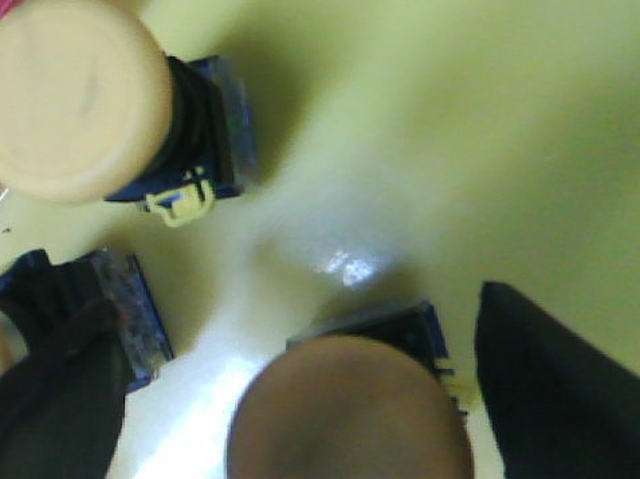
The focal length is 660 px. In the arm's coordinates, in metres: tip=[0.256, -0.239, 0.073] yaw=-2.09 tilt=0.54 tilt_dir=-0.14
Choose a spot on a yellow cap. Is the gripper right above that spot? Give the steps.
Yellow cap: pixel (69, 83)
Where the gripper would land: (309, 344)
Gap right in the picture ≈ -0.038 m
Gap up in the picture ≈ 0.046 m
Picture right, in the arm's axes = (cos(yaw), sin(yaw)) = (cos(-2.09), sin(-2.09)) = (-0.496, -0.868)
Picture up, in the arm's axes = (-sin(yaw), cos(yaw)) = (0.868, -0.496)
Move = gap right × picture right + gap up × picture up = -0.038 × (-0.496, -0.868) + 0.046 × (0.868, -0.496) = (0.059, 0.010) m
Goal = tip + move = (0.256, -0.239) + (0.059, 0.010) = (0.315, -0.229) m
Distance to move = √(0.059² + 0.010²) = 0.060 m
Lined up (within 0.02 m)? 0.060 ≥ 0.02, so no
